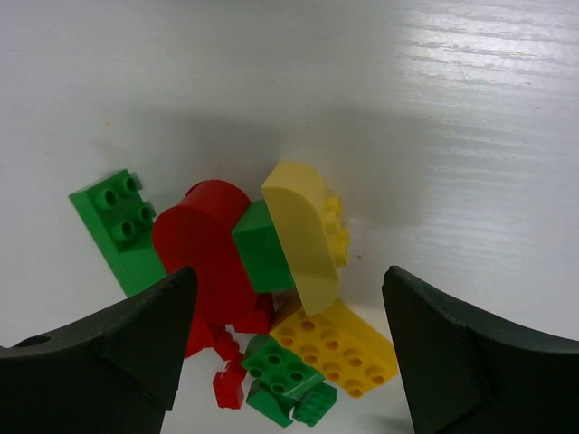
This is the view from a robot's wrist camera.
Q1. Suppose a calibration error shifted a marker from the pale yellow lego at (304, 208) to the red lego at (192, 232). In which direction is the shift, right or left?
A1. Left.

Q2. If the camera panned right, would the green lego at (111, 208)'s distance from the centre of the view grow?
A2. Yes.

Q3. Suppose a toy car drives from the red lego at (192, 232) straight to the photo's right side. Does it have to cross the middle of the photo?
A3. Yes.

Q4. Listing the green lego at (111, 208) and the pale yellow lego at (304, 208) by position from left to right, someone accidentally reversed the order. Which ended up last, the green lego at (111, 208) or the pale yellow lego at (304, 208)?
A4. The green lego.

